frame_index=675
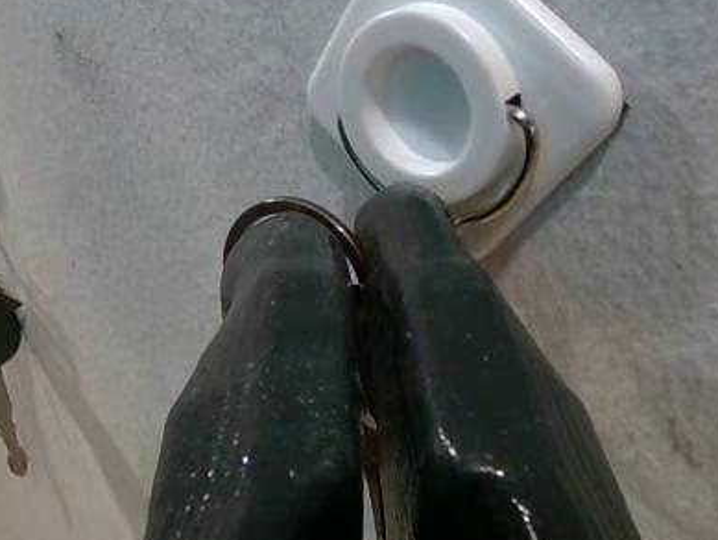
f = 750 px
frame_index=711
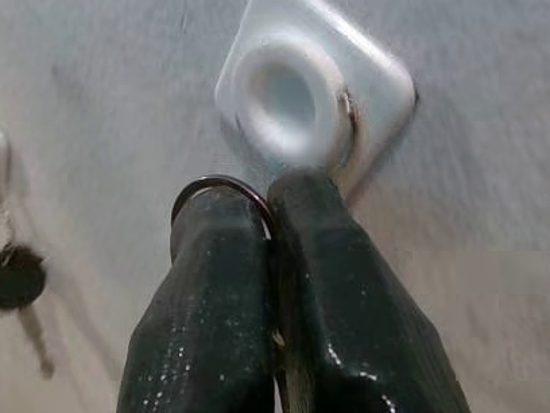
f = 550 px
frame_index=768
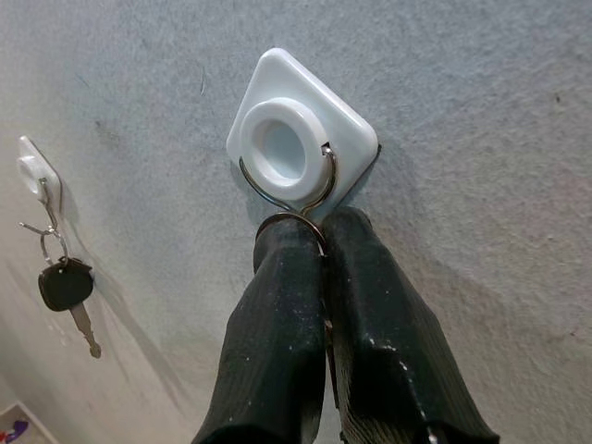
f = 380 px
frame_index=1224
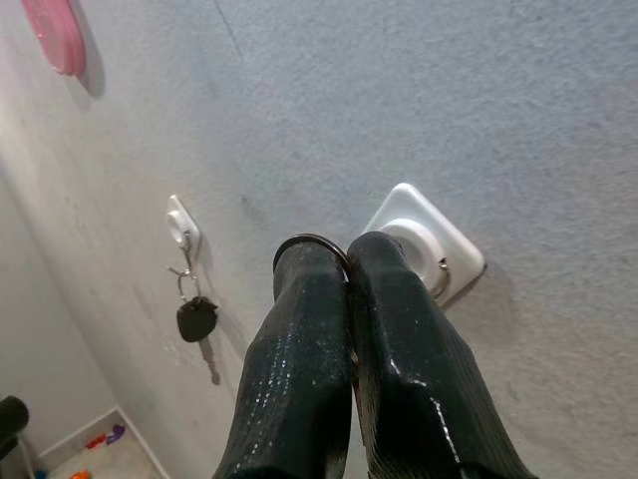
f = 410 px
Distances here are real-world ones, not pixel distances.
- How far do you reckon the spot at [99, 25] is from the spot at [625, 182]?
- Approx. 13.2 inches.
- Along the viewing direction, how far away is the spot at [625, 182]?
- Approx. 3.6 inches.
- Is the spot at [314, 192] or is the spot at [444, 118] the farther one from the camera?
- The spot at [314, 192].
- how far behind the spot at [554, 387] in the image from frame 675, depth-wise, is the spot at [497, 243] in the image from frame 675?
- Approx. 1.4 inches.
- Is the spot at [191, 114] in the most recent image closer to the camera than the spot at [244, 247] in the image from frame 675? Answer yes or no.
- No.
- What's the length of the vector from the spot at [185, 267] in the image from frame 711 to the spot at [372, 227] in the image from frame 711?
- Approx. 2.2 inches.
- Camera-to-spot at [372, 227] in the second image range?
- Approx. 4.7 inches.
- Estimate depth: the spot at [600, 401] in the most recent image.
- Approx. 4.7 inches.
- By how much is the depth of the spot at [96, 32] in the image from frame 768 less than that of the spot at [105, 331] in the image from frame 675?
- 3.3 inches.
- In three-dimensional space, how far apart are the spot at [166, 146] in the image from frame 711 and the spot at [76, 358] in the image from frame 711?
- Approx. 8.1 inches.
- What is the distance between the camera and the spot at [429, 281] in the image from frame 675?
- Approx. 3.4 inches.
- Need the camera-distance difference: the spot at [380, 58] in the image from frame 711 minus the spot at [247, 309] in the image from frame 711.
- Approx. 1.3 inches.
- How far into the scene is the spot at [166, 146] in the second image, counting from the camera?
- Approx. 6.3 inches.
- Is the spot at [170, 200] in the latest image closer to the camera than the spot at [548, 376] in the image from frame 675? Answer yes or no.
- No.
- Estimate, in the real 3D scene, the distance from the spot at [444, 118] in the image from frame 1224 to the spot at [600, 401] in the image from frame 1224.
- Approx. 3.9 inches.
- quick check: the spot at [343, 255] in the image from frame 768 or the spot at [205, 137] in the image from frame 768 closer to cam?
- The spot at [343, 255] in the image from frame 768.
